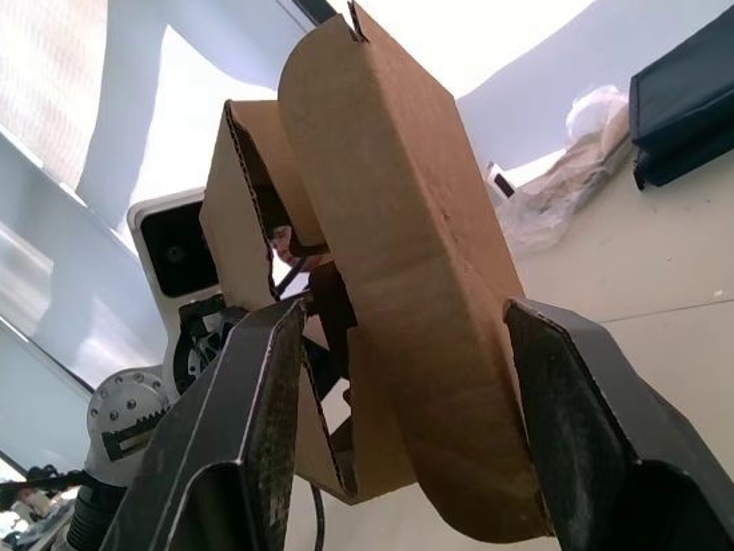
Depth of point (494, 3) minus depth of point (694, 290) (centimetres)?
about 47.9 cm

Depth of point (546, 192) minus depth of point (521, 327) (centimetres)?
about 52.3 cm

Depth of point (675, 300) minus depth of point (363, 492) (centimetres)?
about 22.2 cm

